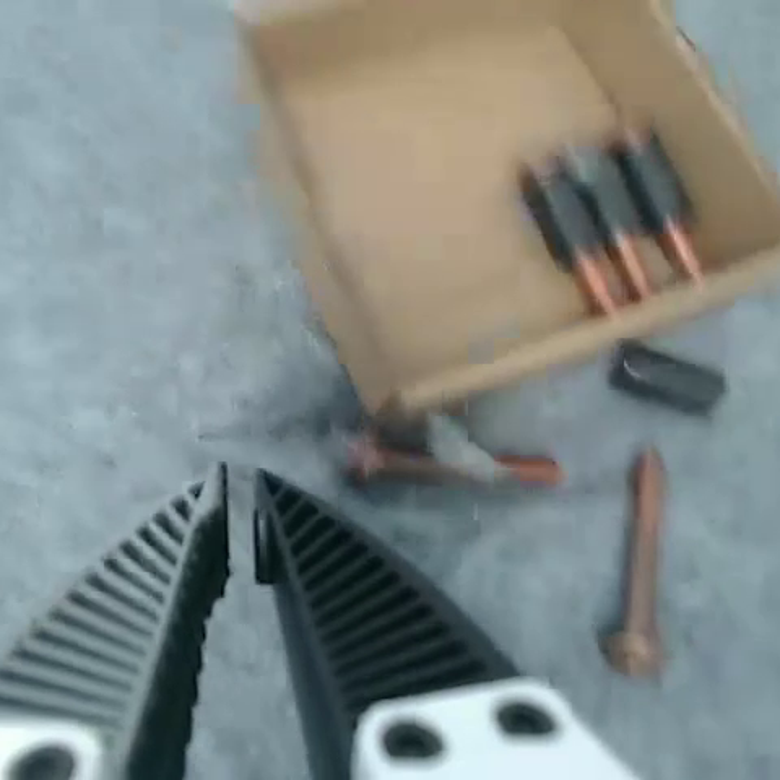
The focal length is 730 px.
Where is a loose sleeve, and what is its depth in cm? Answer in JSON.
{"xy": [668, 379], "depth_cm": 25.0}
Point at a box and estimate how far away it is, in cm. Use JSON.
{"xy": [442, 195], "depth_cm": 27.5}
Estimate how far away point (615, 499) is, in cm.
23.8
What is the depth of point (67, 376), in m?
0.250
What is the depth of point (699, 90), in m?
0.265
